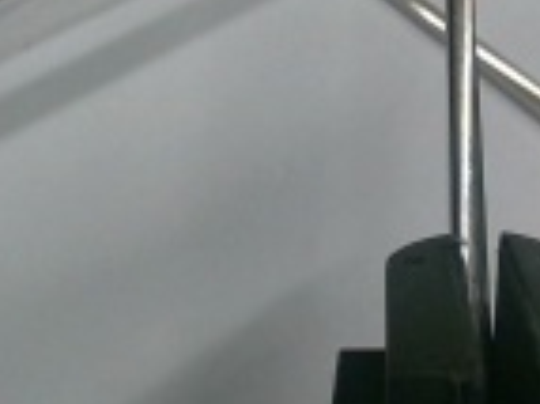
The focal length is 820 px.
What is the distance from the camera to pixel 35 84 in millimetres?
181

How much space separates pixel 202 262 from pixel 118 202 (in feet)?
0.07

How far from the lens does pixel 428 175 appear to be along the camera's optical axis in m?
0.17

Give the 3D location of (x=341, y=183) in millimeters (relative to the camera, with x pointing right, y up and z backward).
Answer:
(15, 4, -169)

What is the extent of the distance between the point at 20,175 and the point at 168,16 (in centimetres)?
4.9

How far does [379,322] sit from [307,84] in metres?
0.06

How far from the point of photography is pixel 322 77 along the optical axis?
18.3 centimetres

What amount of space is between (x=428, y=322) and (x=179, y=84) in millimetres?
109

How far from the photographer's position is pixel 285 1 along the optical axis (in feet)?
0.63

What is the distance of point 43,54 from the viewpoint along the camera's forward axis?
0.18 m

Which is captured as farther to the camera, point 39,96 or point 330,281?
point 39,96

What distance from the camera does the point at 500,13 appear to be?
0.630ft

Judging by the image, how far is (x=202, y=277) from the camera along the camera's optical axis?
6.27 inches

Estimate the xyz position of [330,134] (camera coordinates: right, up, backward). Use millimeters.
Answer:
(13, 14, -175)

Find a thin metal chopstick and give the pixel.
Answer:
(462,66)

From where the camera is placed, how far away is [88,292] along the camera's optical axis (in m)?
0.16
